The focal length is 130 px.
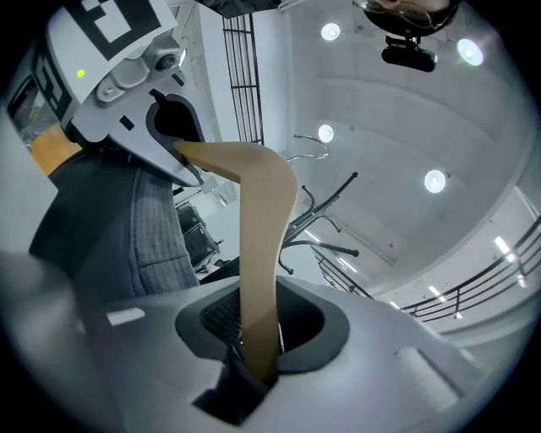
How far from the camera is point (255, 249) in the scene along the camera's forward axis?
88 mm

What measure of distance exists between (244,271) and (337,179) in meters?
5.743

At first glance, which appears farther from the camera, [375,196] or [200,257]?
[375,196]

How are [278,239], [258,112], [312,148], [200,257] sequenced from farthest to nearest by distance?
[312,148]
[258,112]
[200,257]
[278,239]

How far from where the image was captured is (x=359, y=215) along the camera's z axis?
4858 millimetres

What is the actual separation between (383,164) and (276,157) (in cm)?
511.3

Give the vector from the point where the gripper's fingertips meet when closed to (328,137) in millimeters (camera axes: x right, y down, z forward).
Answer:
(1937, -2596, 3528)

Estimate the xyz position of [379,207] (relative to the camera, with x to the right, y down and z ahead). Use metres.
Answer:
(4.166, -0.255, 4.003)

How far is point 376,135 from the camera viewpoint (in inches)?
116.49

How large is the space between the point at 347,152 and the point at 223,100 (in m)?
4.342

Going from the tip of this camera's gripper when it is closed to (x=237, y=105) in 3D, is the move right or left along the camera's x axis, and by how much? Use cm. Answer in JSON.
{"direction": "left", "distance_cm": 92.6}

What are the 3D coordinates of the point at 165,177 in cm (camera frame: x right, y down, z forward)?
(-10.0, -3.6, 10.0)

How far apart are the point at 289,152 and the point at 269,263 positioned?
19.545ft

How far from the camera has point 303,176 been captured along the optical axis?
5.912 meters

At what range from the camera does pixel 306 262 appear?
275.4 cm

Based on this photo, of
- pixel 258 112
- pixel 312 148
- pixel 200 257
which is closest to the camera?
pixel 200 257

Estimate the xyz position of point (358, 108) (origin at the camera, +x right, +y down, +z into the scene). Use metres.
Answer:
(2.826, -3.364, 2.864)

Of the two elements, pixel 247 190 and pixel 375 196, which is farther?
pixel 375 196

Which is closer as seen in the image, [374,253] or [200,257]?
[200,257]

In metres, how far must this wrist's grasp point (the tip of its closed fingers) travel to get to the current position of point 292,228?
0.355

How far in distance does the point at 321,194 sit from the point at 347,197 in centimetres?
126.4

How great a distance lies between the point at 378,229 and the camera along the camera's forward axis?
4380mm

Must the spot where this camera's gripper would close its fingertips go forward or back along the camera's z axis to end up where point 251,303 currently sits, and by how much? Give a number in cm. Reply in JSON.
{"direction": "back", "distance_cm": 3.3}

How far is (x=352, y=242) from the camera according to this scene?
5525 millimetres

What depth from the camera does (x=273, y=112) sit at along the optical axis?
11.802 ft

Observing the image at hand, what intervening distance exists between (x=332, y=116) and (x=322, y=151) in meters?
1.340

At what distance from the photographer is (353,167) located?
4086mm
